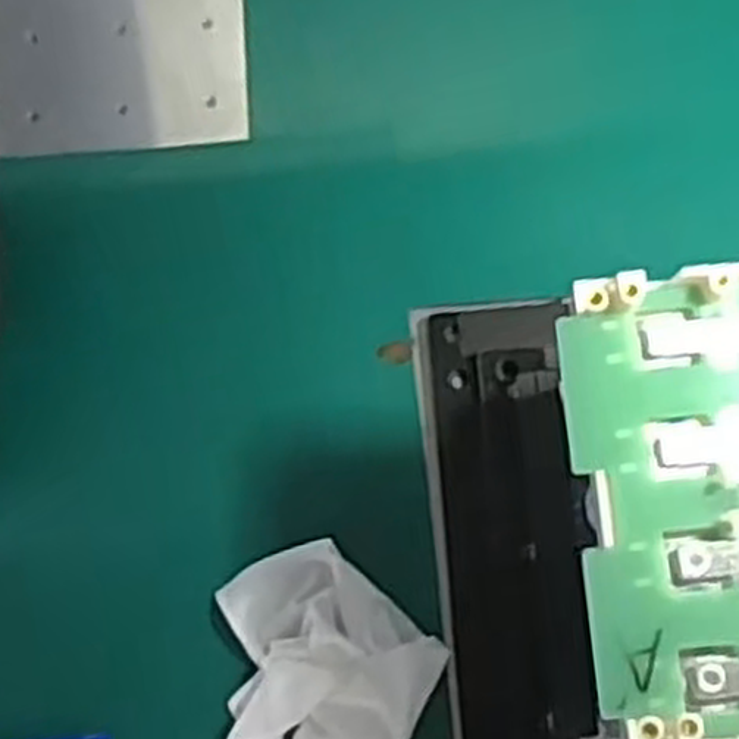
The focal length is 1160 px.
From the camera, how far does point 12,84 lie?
0.673m

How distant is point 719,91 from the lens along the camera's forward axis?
69.5 centimetres

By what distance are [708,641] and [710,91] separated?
40.0 cm

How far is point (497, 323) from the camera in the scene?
60.7 cm

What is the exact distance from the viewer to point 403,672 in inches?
21.54

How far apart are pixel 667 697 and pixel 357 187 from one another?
358 mm

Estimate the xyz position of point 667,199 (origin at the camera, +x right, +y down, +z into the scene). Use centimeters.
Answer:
(17.6, -10.0, 68.9)

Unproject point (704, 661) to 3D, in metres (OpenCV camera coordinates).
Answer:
(0.119, 0.104, 0.401)

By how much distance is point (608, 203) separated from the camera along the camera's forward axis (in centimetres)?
69.2

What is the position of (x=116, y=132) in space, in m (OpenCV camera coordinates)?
(-0.141, -0.131, 0.665)

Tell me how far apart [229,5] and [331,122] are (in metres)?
0.096

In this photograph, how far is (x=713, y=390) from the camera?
1.421 feet

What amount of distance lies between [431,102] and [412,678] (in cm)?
33.4

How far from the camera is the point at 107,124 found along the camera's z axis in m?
0.667

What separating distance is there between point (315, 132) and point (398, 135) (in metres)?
0.049

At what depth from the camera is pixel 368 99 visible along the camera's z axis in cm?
68.0

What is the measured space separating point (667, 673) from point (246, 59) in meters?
0.427

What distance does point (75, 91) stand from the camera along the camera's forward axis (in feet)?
2.219
